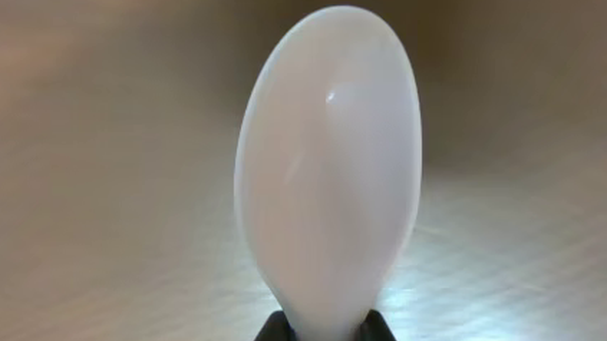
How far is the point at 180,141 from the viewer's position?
14.6 centimetres

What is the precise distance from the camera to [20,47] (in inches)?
5.90

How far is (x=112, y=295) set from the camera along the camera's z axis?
0.543 feet

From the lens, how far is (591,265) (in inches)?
5.05

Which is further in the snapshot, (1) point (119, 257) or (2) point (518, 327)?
(1) point (119, 257)

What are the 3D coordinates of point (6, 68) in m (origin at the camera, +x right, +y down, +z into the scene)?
(-0.095, -0.033, 0.153)

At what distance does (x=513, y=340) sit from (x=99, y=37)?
156 mm

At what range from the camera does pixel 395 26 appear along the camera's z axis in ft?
0.409

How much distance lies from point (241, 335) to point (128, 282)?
0.143ft

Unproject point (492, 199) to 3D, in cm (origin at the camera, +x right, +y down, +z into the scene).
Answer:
(5.4, 0.8, 13.0)

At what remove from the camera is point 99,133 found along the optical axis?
0.496ft

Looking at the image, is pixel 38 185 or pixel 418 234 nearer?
pixel 418 234

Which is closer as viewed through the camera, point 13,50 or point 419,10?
point 419,10

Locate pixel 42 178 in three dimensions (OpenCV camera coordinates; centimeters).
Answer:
(-8.8, 0.3, 16.0)

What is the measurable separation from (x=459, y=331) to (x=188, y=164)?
0.099m

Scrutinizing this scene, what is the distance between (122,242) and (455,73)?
0.119 meters

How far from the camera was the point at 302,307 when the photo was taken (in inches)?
3.68

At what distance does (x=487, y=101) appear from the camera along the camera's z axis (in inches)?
4.90

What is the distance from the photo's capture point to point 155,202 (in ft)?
0.502

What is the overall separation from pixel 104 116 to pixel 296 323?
0.096 metres
